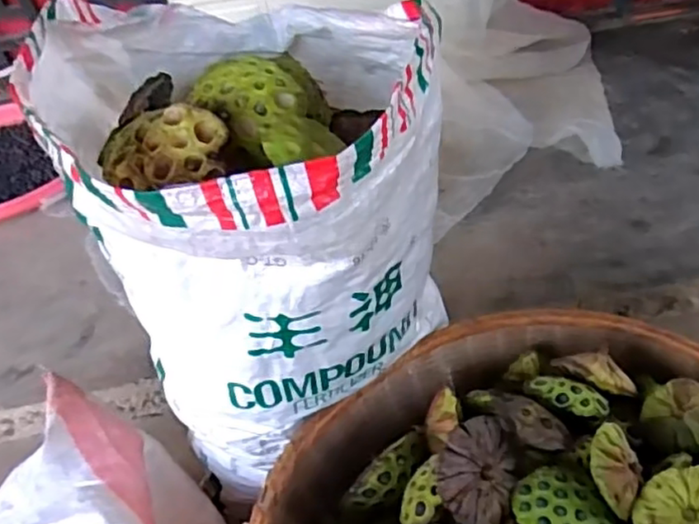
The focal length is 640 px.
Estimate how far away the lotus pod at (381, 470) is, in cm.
76.4
